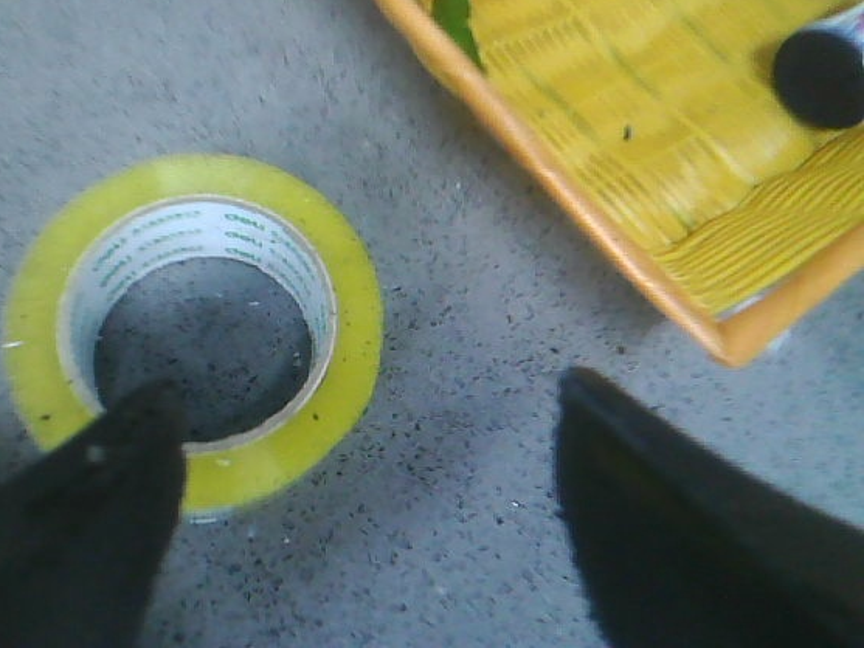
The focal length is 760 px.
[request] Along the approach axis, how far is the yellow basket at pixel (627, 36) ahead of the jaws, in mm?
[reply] Around 263 mm
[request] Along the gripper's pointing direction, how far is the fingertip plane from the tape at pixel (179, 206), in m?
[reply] Around 0.138 m
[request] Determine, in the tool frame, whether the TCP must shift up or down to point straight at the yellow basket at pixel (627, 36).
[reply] Up
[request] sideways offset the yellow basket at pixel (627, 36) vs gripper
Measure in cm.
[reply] Right: 12.2 cm
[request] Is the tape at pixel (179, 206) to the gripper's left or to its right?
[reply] Left
